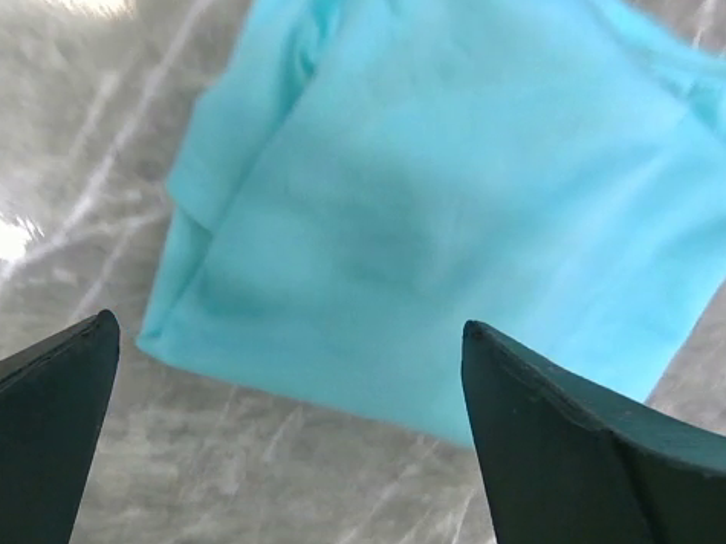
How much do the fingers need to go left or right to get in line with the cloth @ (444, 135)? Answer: 2.2 inches to the right.
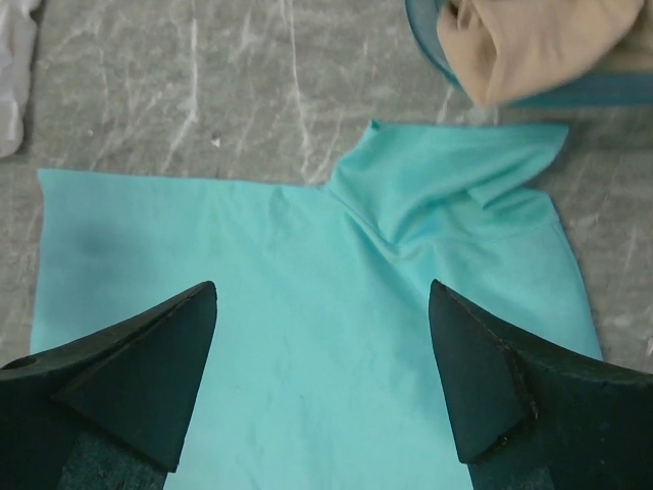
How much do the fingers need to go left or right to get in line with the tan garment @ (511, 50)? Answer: 3.2 inches to the right.
